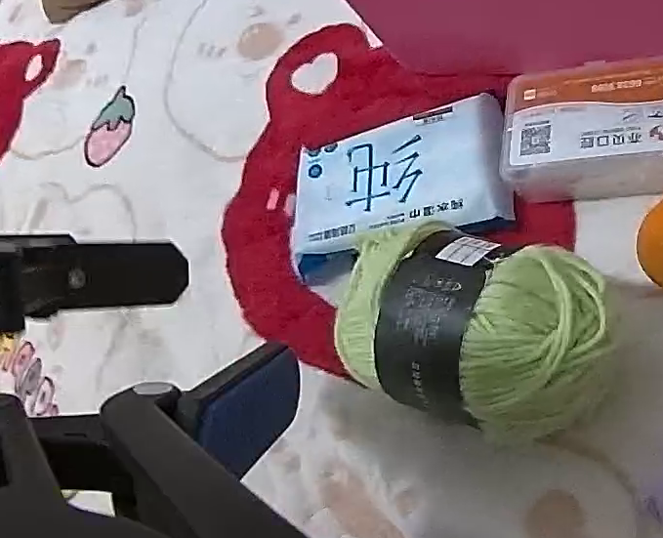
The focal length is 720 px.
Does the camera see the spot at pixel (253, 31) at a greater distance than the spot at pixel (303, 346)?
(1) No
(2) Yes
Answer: 2
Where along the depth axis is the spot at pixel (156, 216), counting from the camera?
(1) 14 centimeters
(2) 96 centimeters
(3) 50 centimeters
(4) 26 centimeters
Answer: 3
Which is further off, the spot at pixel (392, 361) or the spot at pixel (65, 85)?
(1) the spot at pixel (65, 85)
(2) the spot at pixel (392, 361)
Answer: 1
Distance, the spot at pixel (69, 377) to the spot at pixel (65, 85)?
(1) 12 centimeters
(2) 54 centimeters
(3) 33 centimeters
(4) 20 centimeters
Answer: 3
